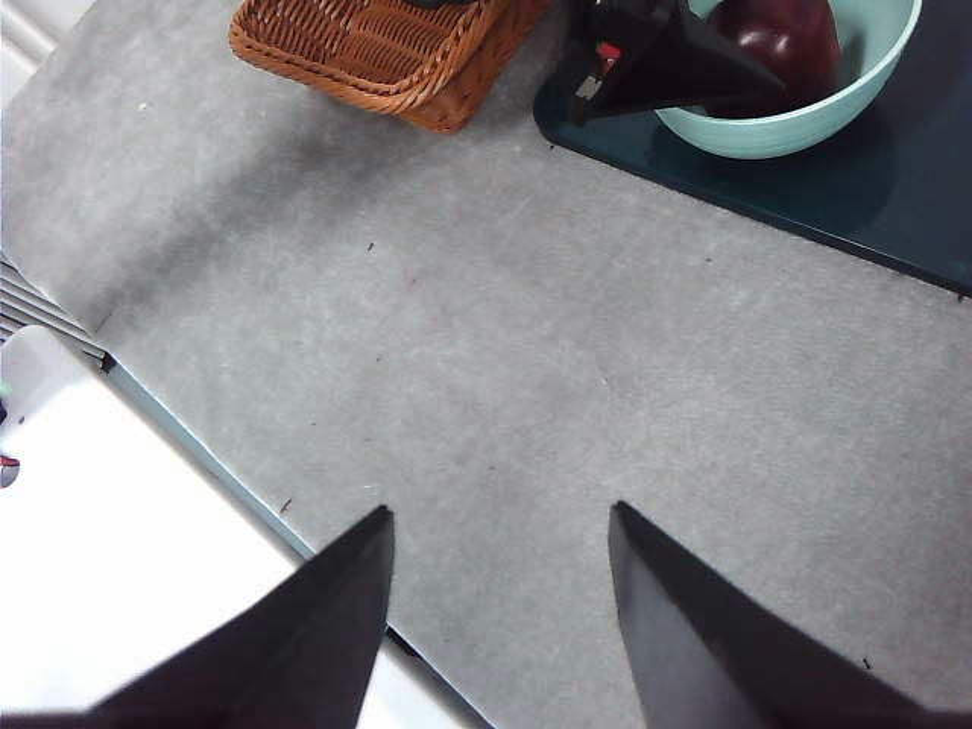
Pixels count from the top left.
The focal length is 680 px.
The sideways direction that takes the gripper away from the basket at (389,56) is right.
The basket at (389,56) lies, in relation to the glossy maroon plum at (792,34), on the left side of it in the image.
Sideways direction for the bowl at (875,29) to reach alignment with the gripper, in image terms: left.
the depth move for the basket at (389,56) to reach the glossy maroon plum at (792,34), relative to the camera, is closer
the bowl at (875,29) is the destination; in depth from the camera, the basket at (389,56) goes closer
